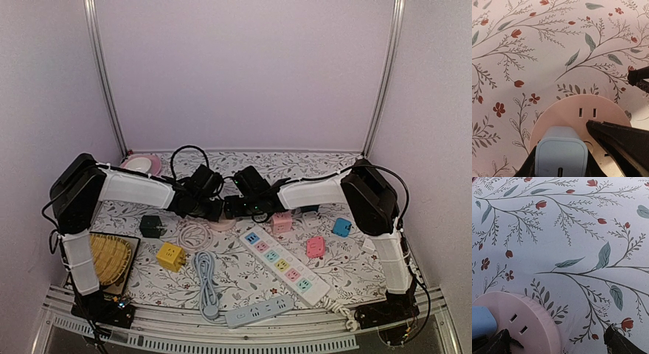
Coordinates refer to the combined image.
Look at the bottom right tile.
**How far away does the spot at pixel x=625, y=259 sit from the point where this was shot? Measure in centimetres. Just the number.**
11.8

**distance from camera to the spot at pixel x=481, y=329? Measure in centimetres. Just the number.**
7.8

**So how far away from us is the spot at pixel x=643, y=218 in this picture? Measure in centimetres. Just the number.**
12.5

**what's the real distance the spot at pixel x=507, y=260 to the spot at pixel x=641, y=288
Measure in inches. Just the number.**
5.7

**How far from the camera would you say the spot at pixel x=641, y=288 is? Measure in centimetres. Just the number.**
10.7

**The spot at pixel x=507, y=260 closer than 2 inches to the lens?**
No

